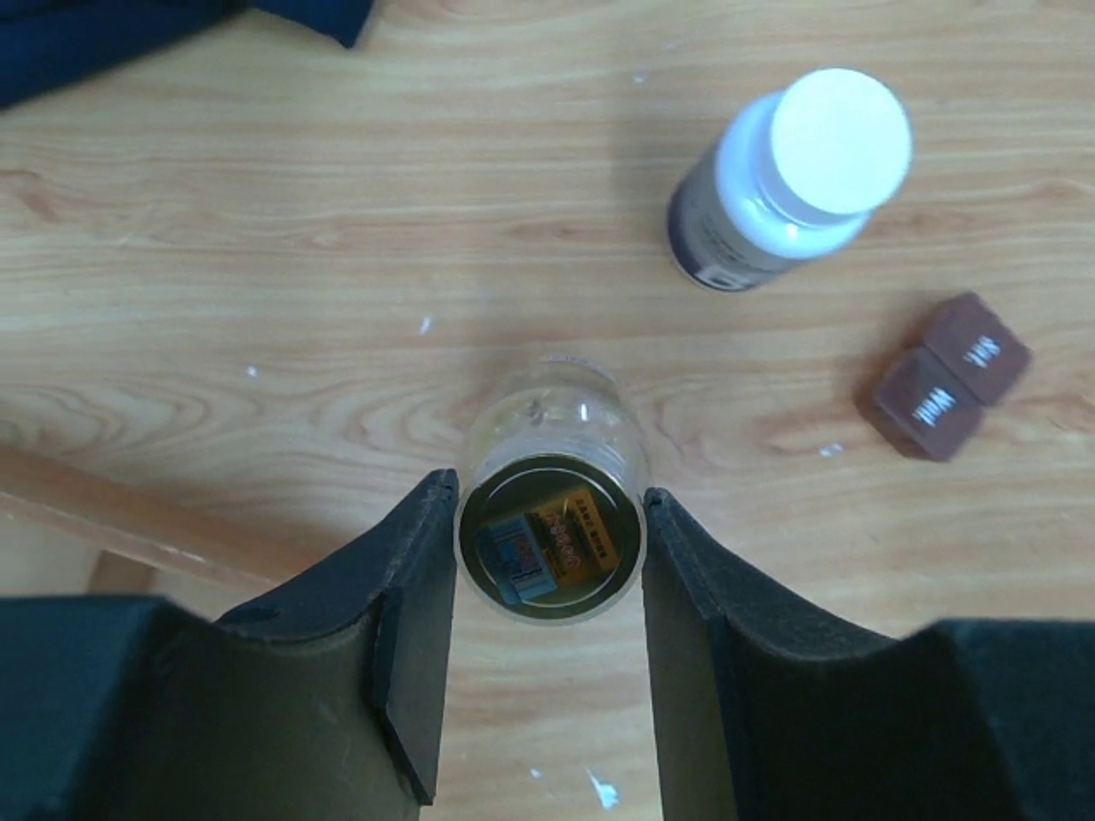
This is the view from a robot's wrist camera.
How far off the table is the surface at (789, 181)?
8.6 cm.

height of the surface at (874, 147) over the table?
8.8 cm.

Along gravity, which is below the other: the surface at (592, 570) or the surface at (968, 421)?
The surface at (968, 421).

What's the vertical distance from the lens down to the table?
25.2 cm.

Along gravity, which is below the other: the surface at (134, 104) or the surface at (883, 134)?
The surface at (134, 104).

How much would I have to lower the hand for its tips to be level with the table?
10.4 cm.

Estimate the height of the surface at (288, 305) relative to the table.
0.0 cm.

